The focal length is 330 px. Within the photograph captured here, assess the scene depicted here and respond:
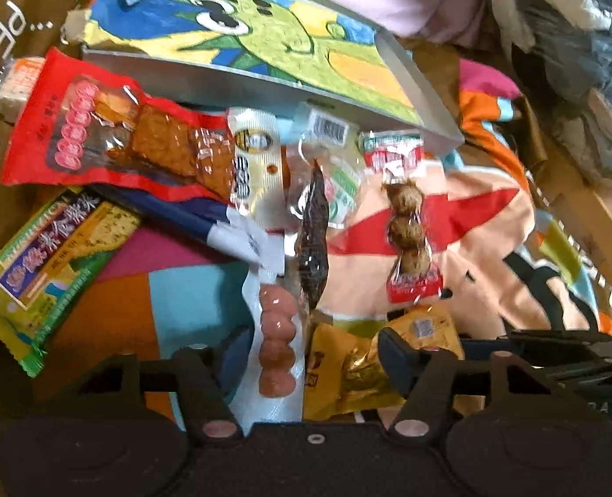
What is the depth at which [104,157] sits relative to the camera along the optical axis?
0.133m

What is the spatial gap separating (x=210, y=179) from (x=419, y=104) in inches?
11.89

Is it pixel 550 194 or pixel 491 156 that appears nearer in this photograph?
pixel 491 156

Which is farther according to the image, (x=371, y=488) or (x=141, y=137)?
(x=141, y=137)

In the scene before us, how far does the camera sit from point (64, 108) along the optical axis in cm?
11.9

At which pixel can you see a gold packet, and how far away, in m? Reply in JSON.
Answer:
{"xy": [348, 374], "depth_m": 0.178}

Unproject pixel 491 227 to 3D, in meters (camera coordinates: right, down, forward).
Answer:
(0.202, -0.024, 0.318)

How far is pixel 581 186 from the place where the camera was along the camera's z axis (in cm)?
41.3

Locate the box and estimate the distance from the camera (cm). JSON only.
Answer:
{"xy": [243, 85], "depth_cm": 19.2}

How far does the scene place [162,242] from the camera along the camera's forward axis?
163 millimetres

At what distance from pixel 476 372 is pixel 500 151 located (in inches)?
14.80

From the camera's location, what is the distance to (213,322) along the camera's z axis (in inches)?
6.71

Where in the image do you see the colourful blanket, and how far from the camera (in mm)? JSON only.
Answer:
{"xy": [479, 225], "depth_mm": 322}

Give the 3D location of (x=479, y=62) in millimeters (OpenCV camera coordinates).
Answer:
(340, -373, 506)

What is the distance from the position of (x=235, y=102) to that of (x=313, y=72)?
4.89 inches

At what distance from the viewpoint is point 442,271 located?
286 mm

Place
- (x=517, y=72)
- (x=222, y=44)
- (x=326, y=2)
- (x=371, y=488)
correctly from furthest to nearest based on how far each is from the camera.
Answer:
(x=517, y=72) → (x=326, y=2) → (x=222, y=44) → (x=371, y=488)

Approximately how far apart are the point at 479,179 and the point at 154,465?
0.383 metres

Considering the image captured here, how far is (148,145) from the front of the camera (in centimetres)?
15.1

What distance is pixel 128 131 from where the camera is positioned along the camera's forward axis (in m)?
0.146
